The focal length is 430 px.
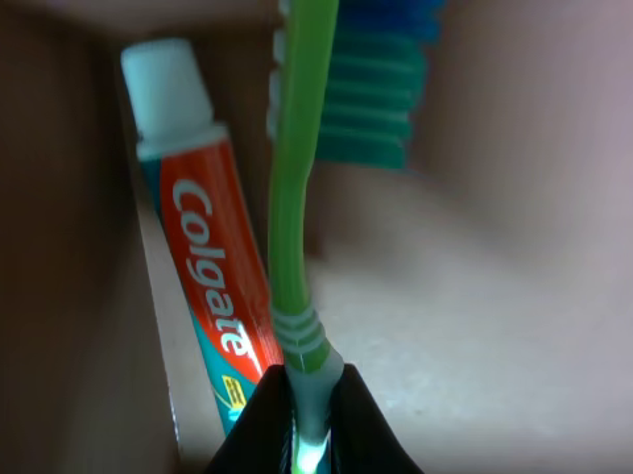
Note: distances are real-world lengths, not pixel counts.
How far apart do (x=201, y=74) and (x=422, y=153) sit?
0.061 meters

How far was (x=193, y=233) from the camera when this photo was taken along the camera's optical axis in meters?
0.104

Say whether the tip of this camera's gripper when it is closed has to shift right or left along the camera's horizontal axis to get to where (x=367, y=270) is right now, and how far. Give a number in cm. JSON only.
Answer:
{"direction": "right", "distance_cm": 1.9}

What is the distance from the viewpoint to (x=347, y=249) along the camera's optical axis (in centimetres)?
12.3

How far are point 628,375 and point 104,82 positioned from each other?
173mm

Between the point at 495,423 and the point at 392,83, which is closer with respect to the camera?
the point at 392,83

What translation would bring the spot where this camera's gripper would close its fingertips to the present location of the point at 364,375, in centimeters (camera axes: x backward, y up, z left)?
(-3.8, -0.9, -1.9)

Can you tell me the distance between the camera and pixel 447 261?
12.4 cm

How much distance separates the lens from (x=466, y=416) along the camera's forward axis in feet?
0.448

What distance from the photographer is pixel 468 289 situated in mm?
126

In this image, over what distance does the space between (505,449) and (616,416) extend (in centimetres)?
3.5

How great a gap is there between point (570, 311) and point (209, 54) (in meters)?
0.124

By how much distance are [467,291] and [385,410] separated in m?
0.046

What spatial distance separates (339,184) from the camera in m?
0.119

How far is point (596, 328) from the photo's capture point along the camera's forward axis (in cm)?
12.9

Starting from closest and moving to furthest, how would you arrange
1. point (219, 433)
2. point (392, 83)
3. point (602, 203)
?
point (392, 83) → point (602, 203) → point (219, 433)

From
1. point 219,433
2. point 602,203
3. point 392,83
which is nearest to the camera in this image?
point 392,83

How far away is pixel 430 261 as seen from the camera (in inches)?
4.87

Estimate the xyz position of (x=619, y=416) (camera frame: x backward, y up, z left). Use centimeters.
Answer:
(-13.6, -5.6, -9.5)

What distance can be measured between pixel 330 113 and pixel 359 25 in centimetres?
2.0

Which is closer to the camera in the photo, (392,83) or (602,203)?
(392,83)

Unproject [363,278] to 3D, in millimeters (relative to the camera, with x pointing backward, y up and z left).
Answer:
(-125, -12, -13)

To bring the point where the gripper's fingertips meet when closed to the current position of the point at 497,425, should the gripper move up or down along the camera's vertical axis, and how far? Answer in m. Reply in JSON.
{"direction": "down", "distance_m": 0.026}

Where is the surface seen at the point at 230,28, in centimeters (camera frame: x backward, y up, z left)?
(-10.5, 5.2, 2.1)

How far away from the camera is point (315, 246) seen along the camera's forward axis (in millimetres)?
123

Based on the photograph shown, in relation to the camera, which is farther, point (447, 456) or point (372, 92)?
point (447, 456)

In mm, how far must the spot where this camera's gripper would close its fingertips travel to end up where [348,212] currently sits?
50
